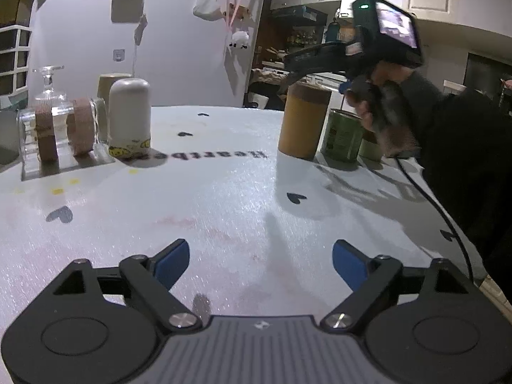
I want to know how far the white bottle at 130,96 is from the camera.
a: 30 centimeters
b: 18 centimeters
a
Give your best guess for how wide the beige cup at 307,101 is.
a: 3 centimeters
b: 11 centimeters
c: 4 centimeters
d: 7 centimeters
d
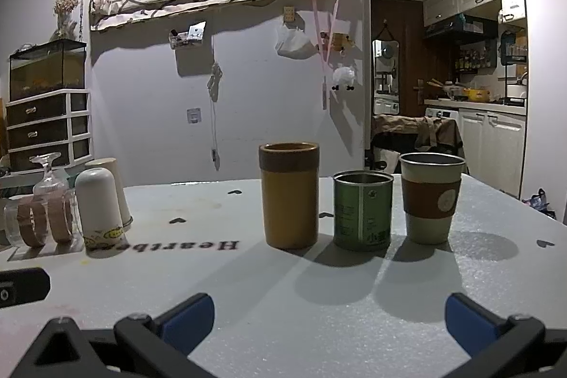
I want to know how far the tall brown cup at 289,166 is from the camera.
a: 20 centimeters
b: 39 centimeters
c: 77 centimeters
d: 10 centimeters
b
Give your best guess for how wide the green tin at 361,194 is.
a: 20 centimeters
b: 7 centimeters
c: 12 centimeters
b
